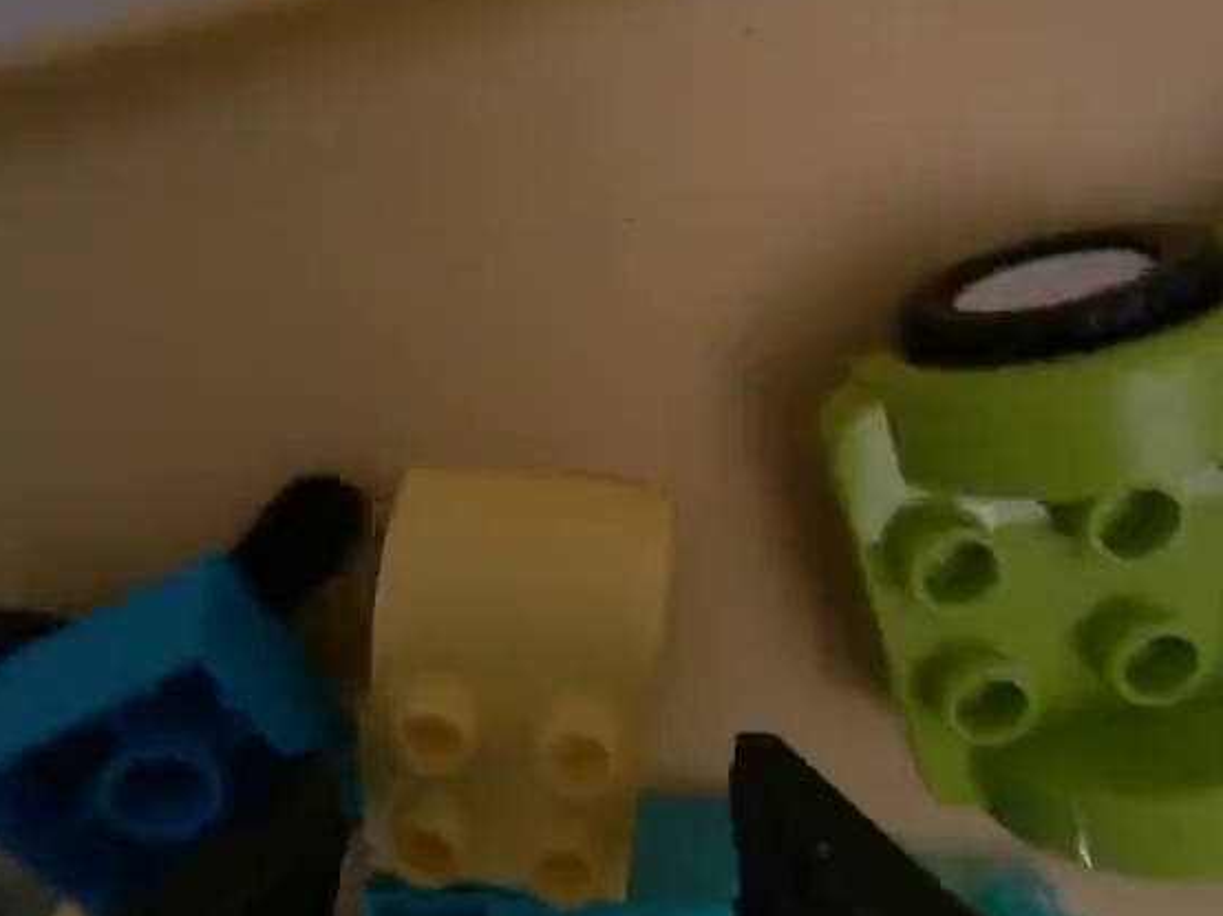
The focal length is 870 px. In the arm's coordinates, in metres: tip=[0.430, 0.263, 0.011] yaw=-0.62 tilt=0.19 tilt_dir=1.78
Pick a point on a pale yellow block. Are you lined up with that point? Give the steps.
Pale yellow block: at (517, 601)
Where the gripper would land: (539, 786)
Gap right in the picture: about -0.003 m
Gap up in the picture: about 0.021 m
Picture right, in the arm's axes = (cos(yaw), sin(yaw)) = (cos(-0.62), sin(-0.62)) = (0.814, -0.581)
Picture up, in the arm's axes = (-sin(yaw), cos(yaw)) = (0.581, 0.814)
Move = gap right * picture right + gap up * picture up = -0.003 * (0.814, -0.581) + 0.021 * (0.581, 0.814) = (0.010, 0.019) m
New position = tip + move = (0.430, 0.263) + (0.010, 0.019) = (0.440, 0.282) m
Distance to move = sqrt(0.010^2 + 0.019^2) = 0.021 m
Lined up (within 0.02 m)? 0.021 >= 0.02, so no
